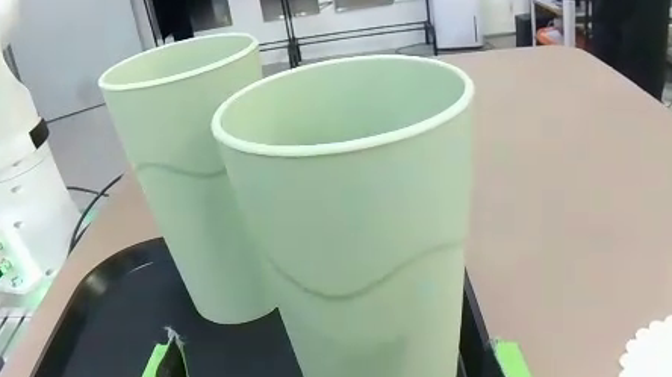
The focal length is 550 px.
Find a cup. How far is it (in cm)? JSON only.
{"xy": [347, 150], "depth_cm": 14.2}
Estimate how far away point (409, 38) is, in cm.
379.1
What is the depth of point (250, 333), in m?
0.315
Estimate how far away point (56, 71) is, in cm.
378.7
